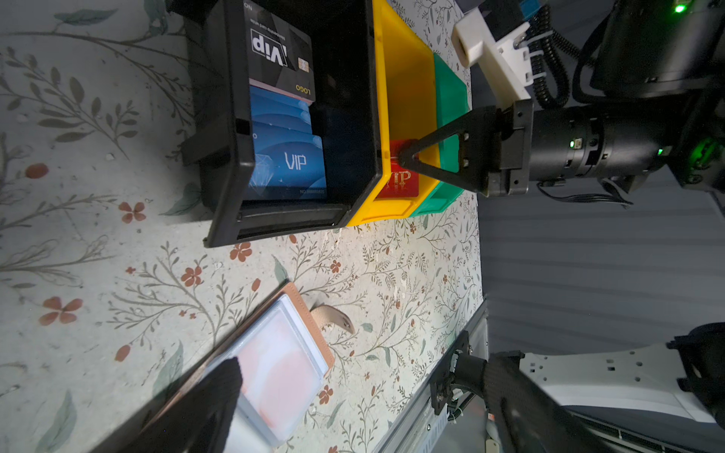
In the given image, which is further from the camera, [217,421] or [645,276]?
[645,276]

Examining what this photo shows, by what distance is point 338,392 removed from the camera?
0.278 m

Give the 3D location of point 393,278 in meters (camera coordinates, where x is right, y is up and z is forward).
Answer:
(0.045, -0.069, 0.367)

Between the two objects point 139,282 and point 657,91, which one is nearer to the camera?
point 139,282

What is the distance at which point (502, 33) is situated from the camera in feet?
0.654

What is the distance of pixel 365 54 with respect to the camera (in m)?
0.201

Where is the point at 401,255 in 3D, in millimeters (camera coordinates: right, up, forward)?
(59, -40, 384)

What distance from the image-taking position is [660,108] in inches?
7.45

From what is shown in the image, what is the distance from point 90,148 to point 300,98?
0.140 metres

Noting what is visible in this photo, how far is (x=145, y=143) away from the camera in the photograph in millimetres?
153

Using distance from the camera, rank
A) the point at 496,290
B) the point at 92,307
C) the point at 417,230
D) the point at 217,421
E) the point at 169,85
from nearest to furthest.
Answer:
the point at 217,421, the point at 92,307, the point at 169,85, the point at 417,230, the point at 496,290

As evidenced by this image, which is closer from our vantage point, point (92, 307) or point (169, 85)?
point (92, 307)

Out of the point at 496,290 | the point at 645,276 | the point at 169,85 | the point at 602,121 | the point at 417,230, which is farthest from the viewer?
the point at 496,290

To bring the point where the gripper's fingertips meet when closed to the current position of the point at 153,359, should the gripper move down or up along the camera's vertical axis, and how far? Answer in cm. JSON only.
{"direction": "down", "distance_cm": 2.5}

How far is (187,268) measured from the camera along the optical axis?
6.69 inches

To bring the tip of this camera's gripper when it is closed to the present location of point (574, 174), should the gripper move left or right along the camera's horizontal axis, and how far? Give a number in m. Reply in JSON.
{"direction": "right", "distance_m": 0.177}

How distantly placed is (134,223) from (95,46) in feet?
0.300

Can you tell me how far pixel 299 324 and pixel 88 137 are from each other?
182 mm

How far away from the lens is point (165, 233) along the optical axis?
0.160 meters

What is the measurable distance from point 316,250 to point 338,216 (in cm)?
4.9

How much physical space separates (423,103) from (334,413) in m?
0.339

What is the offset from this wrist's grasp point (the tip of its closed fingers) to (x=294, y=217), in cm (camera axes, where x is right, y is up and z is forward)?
(-5.0, 5.7, 9.7)

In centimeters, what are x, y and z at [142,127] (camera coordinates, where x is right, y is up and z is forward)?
(-13.2, 5.6, 15.2)

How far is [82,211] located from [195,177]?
5.8cm

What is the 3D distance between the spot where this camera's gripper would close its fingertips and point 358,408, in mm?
258

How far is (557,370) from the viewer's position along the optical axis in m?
0.391

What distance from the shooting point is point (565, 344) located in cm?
66.5
